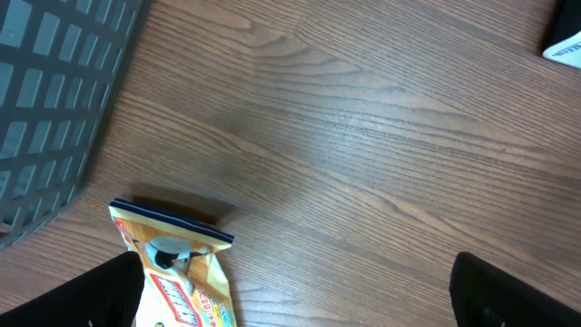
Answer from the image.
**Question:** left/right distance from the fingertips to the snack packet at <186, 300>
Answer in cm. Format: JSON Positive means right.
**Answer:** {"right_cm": -11}

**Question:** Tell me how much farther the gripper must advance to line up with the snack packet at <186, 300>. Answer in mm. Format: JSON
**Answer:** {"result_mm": 145}

